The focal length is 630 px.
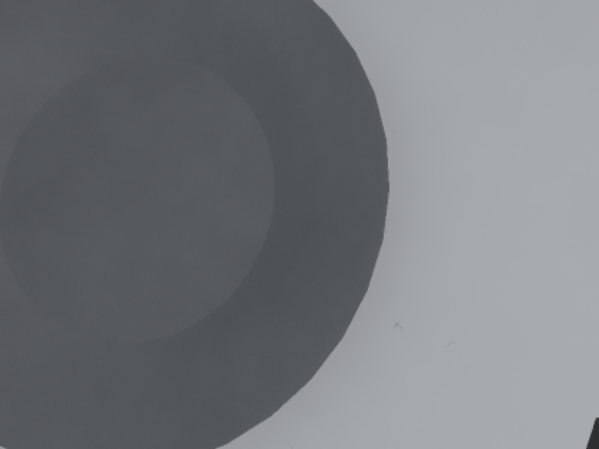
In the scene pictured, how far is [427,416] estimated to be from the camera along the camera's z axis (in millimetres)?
238

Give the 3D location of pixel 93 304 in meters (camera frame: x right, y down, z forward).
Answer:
(-0.087, 0.034, 0.266)

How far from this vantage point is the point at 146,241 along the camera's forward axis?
26.7cm

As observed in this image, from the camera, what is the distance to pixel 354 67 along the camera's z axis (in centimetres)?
24.8

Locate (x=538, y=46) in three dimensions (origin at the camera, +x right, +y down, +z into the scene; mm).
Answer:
(97, -72, 256)

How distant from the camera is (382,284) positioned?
250 millimetres

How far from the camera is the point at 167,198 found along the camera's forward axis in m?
0.27

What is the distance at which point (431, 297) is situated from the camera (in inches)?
9.68

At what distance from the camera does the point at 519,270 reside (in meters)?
0.24

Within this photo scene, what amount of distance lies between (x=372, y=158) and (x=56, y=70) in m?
0.15

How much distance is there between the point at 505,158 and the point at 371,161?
5.5 centimetres

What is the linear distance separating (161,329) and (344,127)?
0.361 ft

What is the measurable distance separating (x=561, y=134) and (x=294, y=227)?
0.11 metres

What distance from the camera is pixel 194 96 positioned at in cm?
27.5
